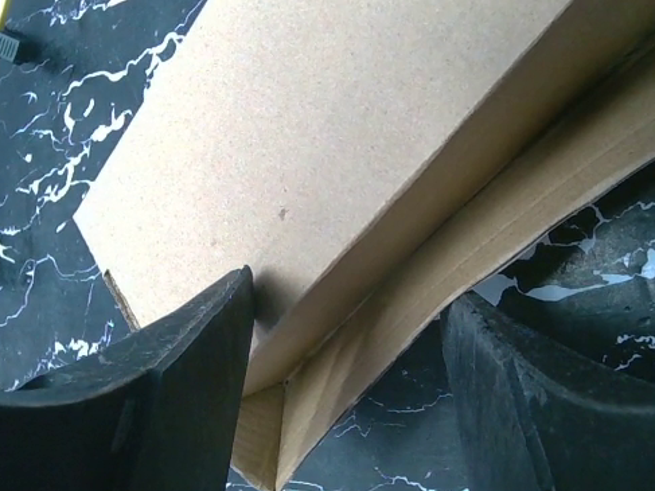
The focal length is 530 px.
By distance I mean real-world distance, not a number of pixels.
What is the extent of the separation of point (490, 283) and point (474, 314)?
0.054m

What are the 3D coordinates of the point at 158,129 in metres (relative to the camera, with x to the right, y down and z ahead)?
(-0.054, -0.037, 0.169)

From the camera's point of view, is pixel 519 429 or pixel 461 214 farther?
pixel 461 214

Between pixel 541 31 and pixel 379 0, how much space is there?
0.130 ft

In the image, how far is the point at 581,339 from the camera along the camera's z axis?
147 mm

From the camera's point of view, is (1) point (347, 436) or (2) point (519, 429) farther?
(1) point (347, 436)

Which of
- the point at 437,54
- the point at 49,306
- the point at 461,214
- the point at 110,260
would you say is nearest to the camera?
the point at 437,54

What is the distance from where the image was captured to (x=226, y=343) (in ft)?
0.391

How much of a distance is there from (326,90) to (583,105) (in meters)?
0.069

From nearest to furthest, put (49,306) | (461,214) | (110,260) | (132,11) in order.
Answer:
(461,214) < (110,260) < (132,11) < (49,306)

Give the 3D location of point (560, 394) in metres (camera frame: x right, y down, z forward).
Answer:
(0.030, 0.019, 0.067)

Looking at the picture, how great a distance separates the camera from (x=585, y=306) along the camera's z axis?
5.77 inches

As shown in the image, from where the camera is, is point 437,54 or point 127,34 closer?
point 437,54

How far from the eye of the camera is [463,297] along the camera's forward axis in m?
0.128

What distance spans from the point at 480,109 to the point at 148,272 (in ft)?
0.378

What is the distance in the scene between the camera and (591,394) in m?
0.068

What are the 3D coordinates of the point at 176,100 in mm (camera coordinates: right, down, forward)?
(-46, -45, 163)

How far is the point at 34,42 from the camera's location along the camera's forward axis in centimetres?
33.0

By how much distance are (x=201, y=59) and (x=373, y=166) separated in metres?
0.068

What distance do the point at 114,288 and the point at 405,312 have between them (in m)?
0.099

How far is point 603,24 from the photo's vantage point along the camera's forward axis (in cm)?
11.2

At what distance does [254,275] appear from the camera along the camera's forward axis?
14.9 centimetres

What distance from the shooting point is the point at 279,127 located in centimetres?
14.1
